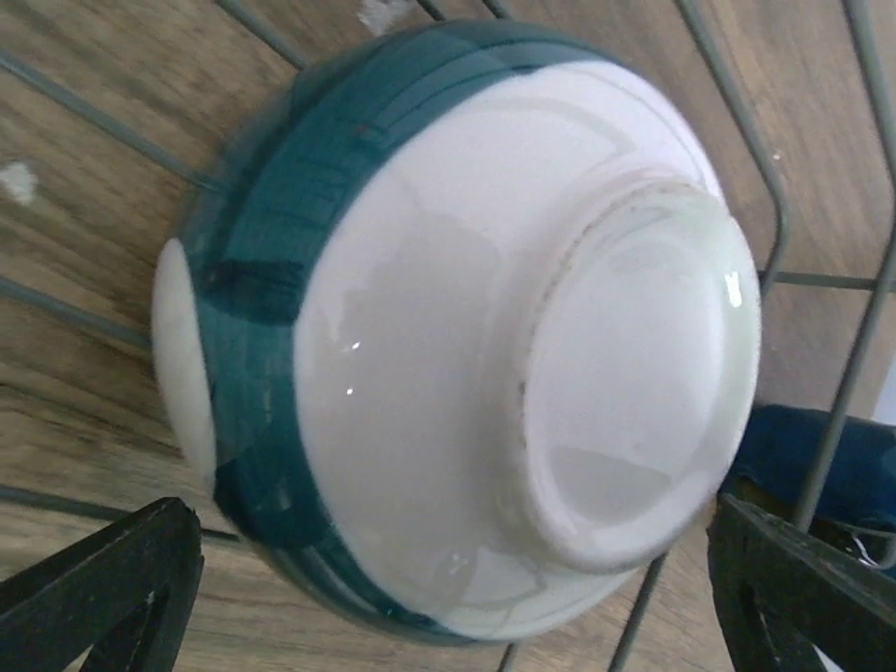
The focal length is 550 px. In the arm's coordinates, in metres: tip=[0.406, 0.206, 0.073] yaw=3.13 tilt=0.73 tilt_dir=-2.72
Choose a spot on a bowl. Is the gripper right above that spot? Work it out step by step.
Bowl: pixel (455, 297)
Going straight down, the gripper lands at: (454, 533)
Gap right in the picture ~ -0.012 m
Gap up in the picture ~ 0.043 m
Picture right, in the arm's axes = (cos(yaw), sin(yaw)) = (cos(3.13), sin(3.13)) = (-1.000, 0.012)
Picture up, in the arm's axes = (-sin(yaw), cos(yaw)) = (-0.012, -1.000)
Move = gap right * picture right + gap up * picture up = -0.012 * (-1.000, 0.012) + 0.043 * (-0.012, -1.000) = (0.011, -0.043) m
Goal = tip + move = (0.406, 0.206) + (0.011, -0.043) = (0.417, 0.163) m
Length of the move = sqrt(0.011**2 + (-0.043)**2) = 0.044 m
Lined up (within 0.02 m)? 0.044 >= 0.02, so no
